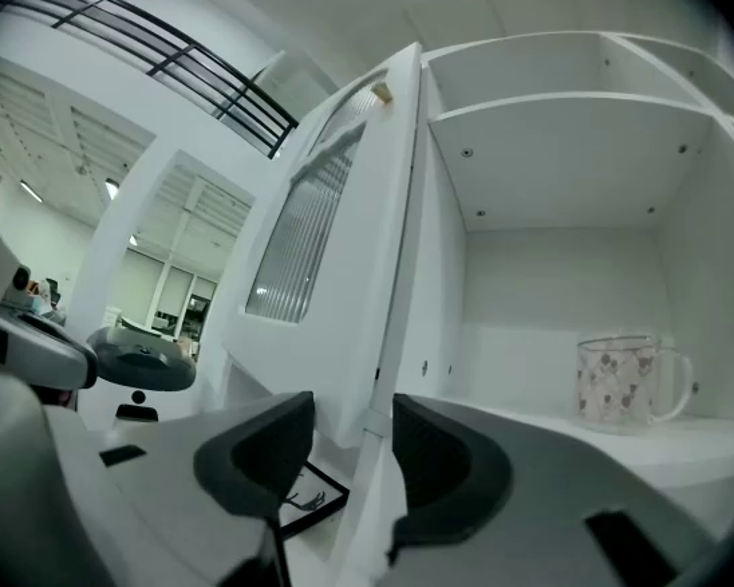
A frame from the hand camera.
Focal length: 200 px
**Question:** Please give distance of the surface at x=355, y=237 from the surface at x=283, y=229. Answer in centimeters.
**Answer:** Straight line: 18.7cm.

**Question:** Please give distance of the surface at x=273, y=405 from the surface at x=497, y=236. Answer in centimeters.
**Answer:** Straight line: 42.1cm.

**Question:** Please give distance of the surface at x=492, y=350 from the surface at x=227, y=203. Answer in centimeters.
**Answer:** Straight line: 263.0cm.

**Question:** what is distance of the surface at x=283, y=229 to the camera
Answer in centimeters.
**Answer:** 28.3cm or so.

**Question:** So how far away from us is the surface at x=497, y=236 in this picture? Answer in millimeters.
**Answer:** The camera is 342mm from the surface at x=497, y=236.

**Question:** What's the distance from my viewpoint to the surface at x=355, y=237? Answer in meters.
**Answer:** 0.147m from the camera.

